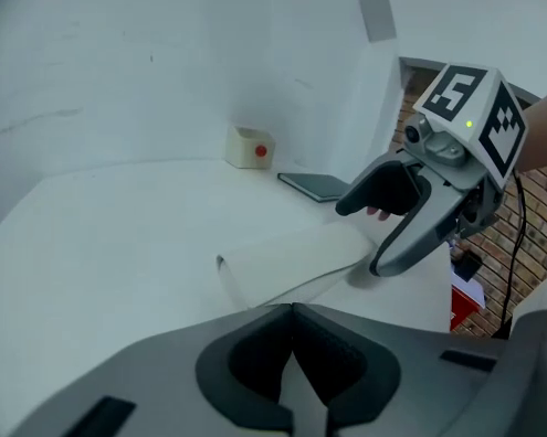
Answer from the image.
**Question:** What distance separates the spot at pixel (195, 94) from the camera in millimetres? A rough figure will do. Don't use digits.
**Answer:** Three hundred seventy-nine millimetres.

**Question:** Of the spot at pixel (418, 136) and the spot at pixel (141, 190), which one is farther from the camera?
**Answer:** The spot at pixel (141, 190).

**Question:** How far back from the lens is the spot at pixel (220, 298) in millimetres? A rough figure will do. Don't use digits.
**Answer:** One hundred twenty-four millimetres.

